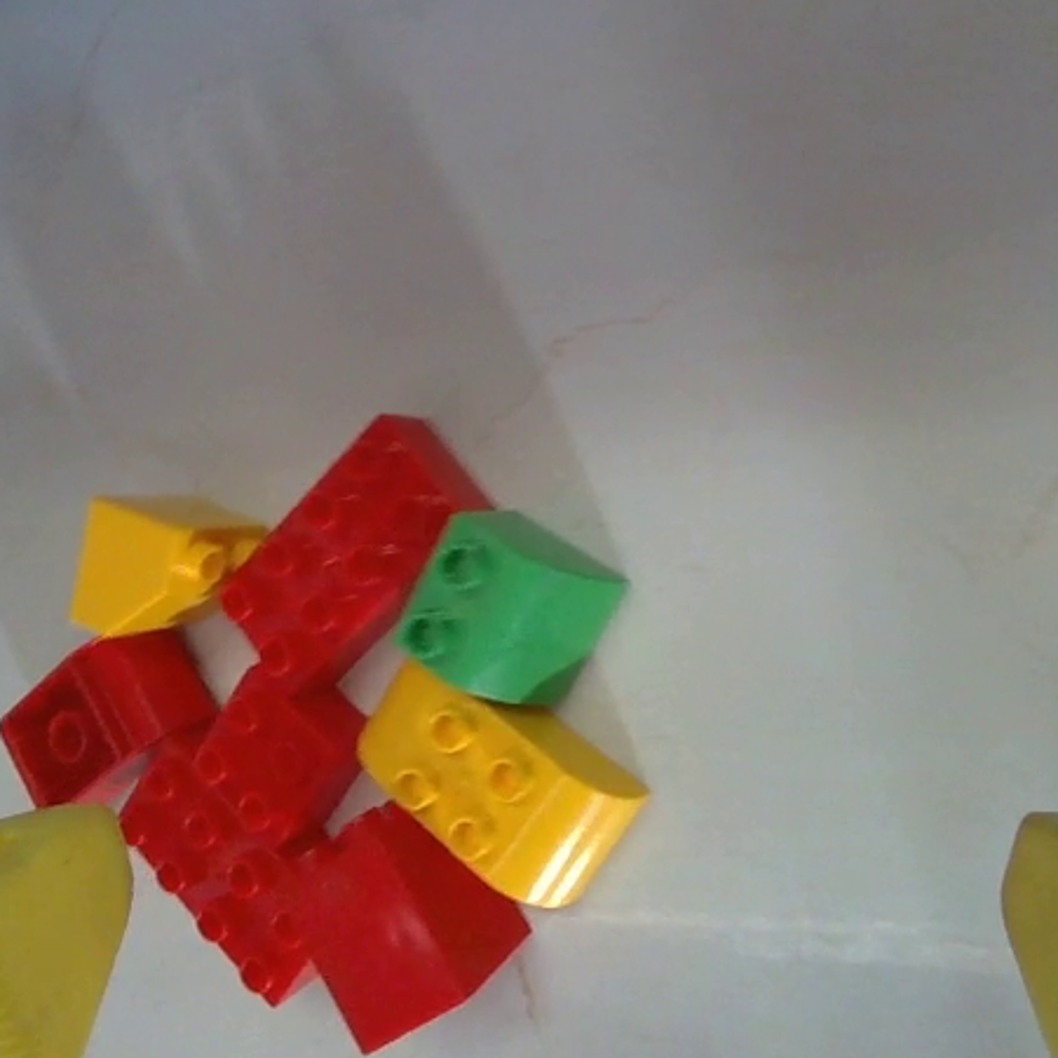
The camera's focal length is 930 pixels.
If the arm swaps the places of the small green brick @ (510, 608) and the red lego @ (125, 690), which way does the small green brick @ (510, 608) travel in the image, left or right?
left
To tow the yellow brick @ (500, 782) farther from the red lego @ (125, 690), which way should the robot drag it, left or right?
right
